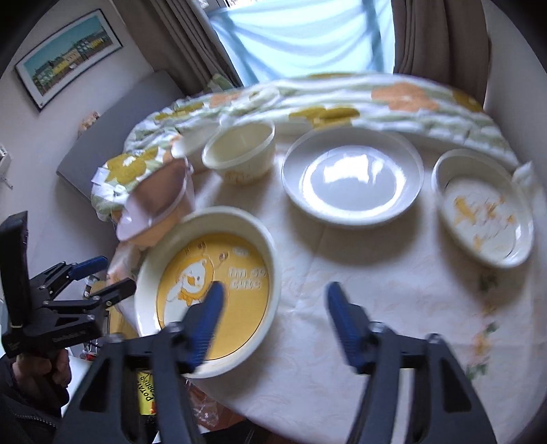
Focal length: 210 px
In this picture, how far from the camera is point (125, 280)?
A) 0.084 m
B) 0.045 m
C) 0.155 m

C

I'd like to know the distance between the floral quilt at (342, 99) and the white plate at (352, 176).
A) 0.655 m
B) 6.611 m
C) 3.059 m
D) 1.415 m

A

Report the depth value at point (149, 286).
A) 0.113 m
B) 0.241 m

B

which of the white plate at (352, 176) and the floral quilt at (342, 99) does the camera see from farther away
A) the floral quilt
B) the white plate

A

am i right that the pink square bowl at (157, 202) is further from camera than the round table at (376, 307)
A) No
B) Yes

B

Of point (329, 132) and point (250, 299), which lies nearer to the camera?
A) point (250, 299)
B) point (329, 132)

A

